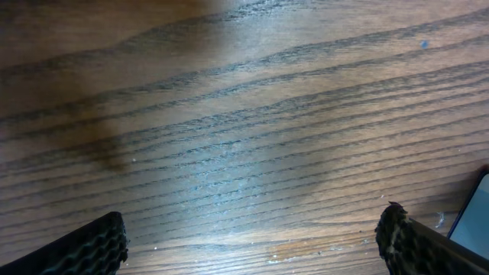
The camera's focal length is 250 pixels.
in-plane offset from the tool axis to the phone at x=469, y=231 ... right by 0.156 m, down by 0.061 m
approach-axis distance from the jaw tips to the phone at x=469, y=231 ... 0.054 m
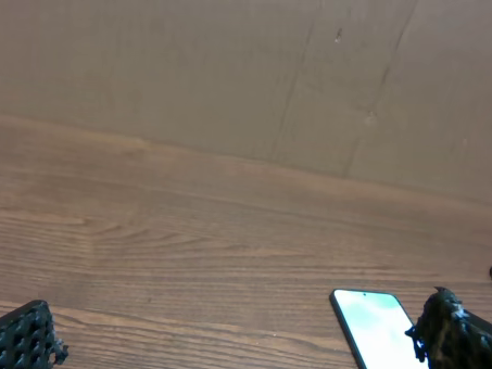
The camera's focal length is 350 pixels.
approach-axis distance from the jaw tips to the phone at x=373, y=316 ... 0.188 m
